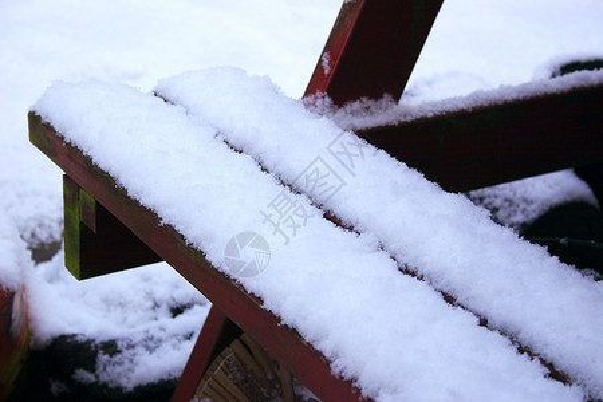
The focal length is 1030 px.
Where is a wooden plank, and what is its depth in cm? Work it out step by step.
Pixel: (98, 237)
Opposite edges: (63, 178), (126, 268)
Apparent size = √((126 - 63)² + (268 - 178)²) = 110 px
Real size ≈ 10.5 cm
Distance = focal length × real size / apparent size = 1030 × 10.5 / 110 = 98.3 cm
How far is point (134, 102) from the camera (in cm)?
92.9
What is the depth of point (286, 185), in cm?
83.3
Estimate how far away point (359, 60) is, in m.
0.979
